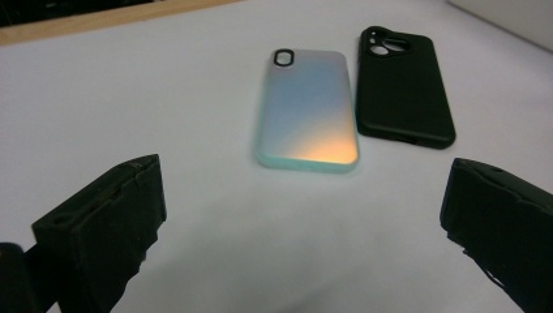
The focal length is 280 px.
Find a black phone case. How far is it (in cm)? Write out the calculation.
Pixel: (402, 107)
Edge pixels: (358, 84), (444, 89)
Apparent size = √((444 − 358)² + (89 − 84)²) = 86 px
Real size ≈ 7.7 cm
Distance = focal length × real size ÷ apparent size = 280 × 7.7 ÷ 86 = 25.1 cm
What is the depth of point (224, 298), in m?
0.148
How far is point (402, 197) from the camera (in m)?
0.190
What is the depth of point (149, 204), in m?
0.076
